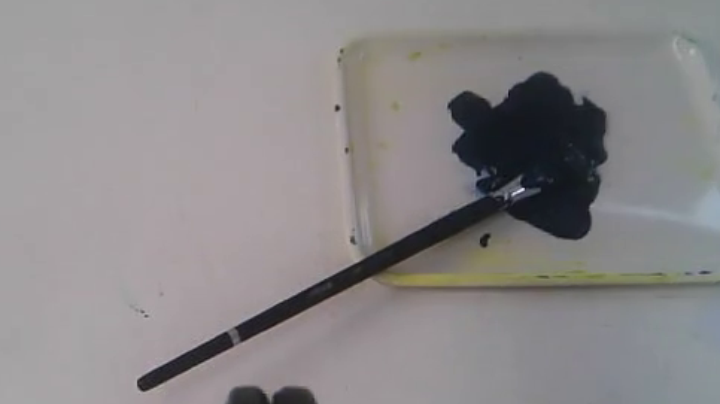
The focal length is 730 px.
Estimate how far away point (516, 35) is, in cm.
52.6
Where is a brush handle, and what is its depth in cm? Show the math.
Pixel: (489, 204)
Opposite edges: (138, 384), (504, 197)
Size in the image = sqrt((504 - 138)**2 + (384 - 197)**2) = 411 px
True size ~ 24.6 cm
Depth = focal length * true size / size in the image = 730 * 24.6 / 411 = 43.7 cm
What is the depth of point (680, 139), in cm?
48.7
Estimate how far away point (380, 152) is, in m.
0.481
